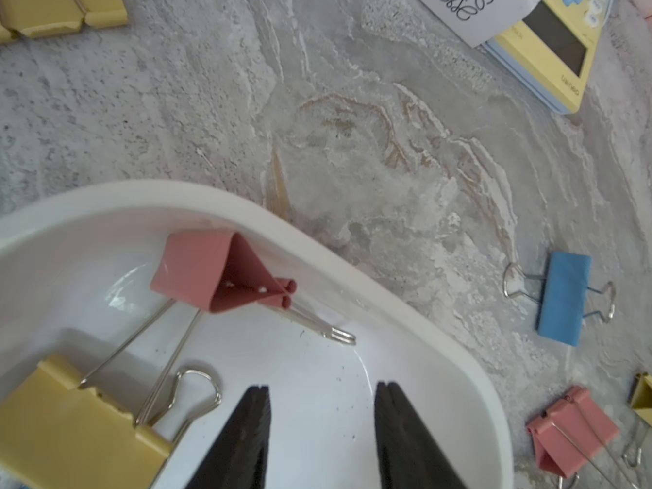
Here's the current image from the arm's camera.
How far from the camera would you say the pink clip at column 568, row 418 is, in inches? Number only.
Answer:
7.7
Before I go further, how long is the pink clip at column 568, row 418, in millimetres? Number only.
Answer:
50
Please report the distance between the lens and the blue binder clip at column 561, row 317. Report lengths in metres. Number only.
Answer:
0.189
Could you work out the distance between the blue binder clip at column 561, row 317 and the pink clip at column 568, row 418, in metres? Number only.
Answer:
0.059
